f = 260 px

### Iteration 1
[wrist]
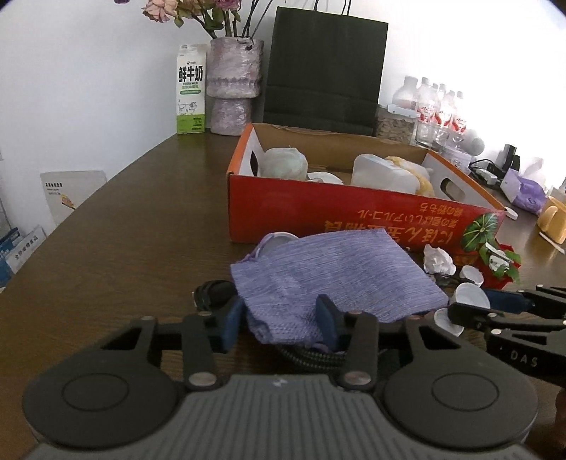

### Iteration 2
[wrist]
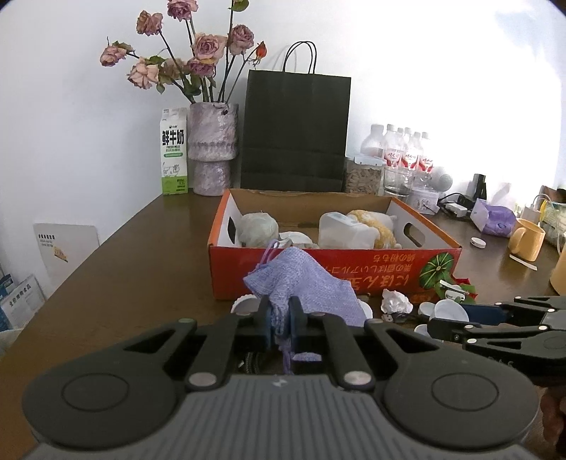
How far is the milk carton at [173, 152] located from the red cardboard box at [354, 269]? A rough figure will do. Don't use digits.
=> five hundred fifty-two millimetres
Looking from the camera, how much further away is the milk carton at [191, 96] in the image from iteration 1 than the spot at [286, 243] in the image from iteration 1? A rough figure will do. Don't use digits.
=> three hundred forty-one millimetres
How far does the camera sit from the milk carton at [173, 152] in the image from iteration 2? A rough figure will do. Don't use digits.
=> six hundred twenty-one millimetres
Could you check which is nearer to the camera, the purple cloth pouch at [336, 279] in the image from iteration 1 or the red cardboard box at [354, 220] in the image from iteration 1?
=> the purple cloth pouch
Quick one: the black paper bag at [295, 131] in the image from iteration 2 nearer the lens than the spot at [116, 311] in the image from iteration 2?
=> no
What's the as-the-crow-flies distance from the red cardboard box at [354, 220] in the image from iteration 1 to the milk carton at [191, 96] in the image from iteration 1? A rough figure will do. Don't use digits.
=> five hundred twenty-six millimetres
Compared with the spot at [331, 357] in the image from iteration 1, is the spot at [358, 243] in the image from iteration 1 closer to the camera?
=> no
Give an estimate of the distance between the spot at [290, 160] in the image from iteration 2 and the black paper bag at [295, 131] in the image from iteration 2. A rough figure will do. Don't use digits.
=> seventy-four millimetres
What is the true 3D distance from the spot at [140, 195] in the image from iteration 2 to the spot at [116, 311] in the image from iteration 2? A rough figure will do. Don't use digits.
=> six hundred thirteen millimetres
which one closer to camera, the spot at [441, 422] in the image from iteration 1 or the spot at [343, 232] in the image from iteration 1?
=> the spot at [441, 422] in the image from iteration 1
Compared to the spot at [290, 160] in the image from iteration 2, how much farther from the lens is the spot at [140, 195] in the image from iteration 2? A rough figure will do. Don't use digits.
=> one hundred thirty-nine millimetres
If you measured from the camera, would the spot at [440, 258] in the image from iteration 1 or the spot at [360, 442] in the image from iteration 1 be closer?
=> the spot at [360, 442] in the image from iteration 1
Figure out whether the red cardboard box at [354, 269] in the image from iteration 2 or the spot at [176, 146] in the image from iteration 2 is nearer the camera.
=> the red cardboard box at [354, 269] in the image from iteration 2
